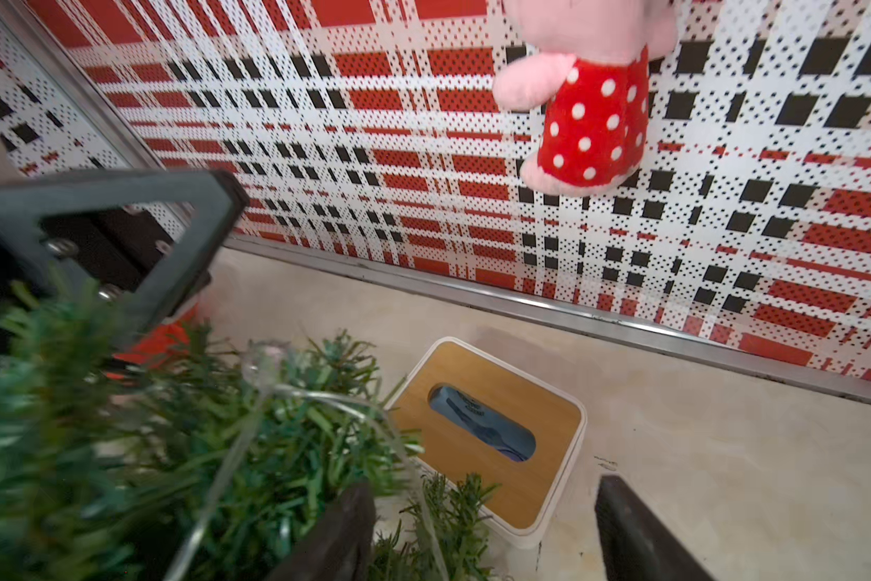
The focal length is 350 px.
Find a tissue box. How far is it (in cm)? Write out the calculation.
Location: (484, 431)
Endpoints: (396, 395), (565, 482)
Apparent span = sqrt((565 - 396)^2 + (482 - 395)^2) = 190 px
True span ≈ 18.1 cm
Depth = focal length * true span / apparent span = 350 * 18.1 / 190 = 33.3 cm
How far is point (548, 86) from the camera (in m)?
0.23
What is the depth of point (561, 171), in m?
0.25
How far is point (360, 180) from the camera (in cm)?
50.9
